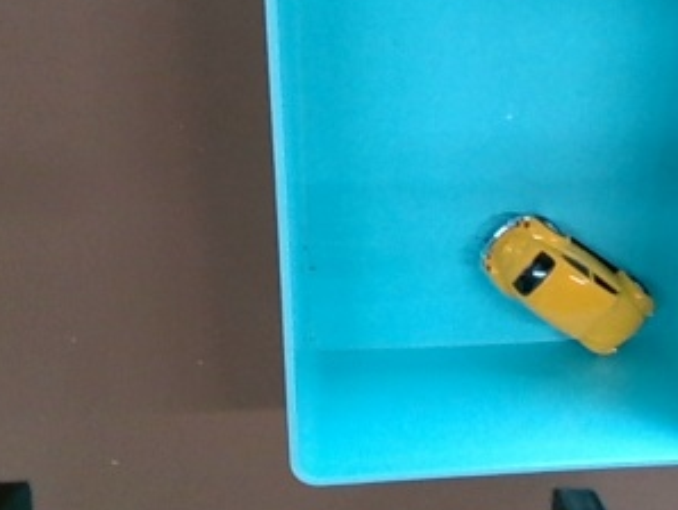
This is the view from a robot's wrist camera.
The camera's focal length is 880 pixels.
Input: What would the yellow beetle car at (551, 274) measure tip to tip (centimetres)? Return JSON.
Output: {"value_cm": 9.9}
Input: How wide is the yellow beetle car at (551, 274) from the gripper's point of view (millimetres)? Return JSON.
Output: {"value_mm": 46}
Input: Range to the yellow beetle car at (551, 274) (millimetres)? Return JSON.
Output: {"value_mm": 469}
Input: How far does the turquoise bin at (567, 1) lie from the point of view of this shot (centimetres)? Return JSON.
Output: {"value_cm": 44.6}
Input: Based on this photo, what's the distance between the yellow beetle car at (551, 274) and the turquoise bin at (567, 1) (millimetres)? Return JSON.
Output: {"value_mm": 143}
